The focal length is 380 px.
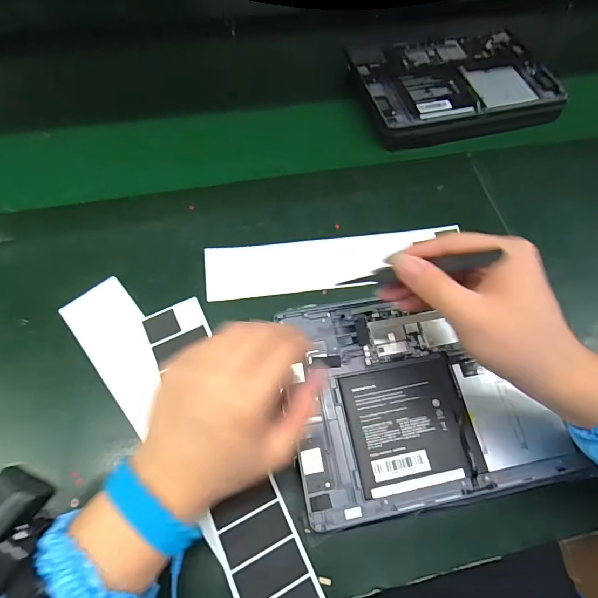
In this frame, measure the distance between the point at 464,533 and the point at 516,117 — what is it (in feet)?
1.53

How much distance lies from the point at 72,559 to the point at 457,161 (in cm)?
50.3

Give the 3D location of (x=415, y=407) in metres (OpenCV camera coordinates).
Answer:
(0.094, 0.087, 0.309)

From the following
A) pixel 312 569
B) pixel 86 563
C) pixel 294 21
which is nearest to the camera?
pixel 86 563

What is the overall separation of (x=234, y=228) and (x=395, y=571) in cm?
33.3

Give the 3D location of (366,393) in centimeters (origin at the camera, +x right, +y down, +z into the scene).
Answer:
(5.4, 7.6, 31.1)

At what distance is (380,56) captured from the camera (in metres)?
0.51

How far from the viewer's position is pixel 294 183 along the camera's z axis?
42.7cm

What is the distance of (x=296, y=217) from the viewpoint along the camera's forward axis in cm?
41.2

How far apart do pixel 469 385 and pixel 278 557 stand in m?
0.20

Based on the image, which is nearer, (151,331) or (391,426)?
(391,426)

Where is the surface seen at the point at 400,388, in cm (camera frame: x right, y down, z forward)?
(8.3, 7.3, 31.4)

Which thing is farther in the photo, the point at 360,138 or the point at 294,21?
the point at 294,21

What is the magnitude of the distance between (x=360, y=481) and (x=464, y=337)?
0.14m

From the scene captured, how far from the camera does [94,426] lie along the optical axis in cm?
31.2

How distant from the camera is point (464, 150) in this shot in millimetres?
467

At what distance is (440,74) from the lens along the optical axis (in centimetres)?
50.3

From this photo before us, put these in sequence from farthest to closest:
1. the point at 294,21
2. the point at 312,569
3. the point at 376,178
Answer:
the point at 294,21 > the point at 376,178 > the point at 312,569

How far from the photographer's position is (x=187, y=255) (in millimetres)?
390

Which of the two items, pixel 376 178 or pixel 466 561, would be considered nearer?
pixel 466 561

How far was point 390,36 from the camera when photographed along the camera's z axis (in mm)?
541

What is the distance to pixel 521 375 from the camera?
0.23 meters

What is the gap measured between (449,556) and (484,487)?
0.06m
